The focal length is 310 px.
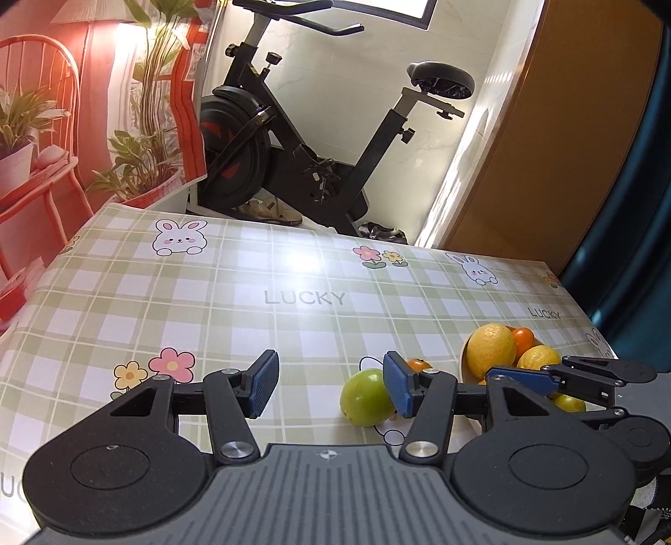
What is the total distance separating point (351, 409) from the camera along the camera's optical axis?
8.68 inches

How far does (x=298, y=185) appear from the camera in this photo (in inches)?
42.84

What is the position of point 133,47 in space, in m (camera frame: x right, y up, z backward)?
(-0.508, 0.613, -0.517)

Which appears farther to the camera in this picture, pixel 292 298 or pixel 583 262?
pixel 583 262

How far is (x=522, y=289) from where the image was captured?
1.588 ft

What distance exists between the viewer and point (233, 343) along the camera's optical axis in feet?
0.887

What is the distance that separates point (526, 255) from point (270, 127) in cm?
89.0

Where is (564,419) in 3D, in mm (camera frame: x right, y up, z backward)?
(58, -34, -56)

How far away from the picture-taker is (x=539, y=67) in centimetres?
40.2

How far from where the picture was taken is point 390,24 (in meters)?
0.865

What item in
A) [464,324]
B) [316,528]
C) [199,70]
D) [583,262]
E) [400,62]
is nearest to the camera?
[316,528]

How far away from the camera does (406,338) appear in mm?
330

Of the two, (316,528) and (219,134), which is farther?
(219,134)

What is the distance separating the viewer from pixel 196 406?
0.288 feet

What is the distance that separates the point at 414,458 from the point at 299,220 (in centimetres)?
127.4

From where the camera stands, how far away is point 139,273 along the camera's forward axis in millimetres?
300

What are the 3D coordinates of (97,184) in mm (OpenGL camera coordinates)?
(-622, 265, -641)

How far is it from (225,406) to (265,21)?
3.766ft

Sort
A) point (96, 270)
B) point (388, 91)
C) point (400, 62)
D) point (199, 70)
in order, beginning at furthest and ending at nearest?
point (388, 91), point (400, 62), point (199, 70), point (96, 270)

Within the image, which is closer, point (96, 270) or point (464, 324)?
point (96, 270)

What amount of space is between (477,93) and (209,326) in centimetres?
119.3

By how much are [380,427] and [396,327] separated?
12.6 centimetres

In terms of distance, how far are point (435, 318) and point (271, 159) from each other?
92.7 centimetres
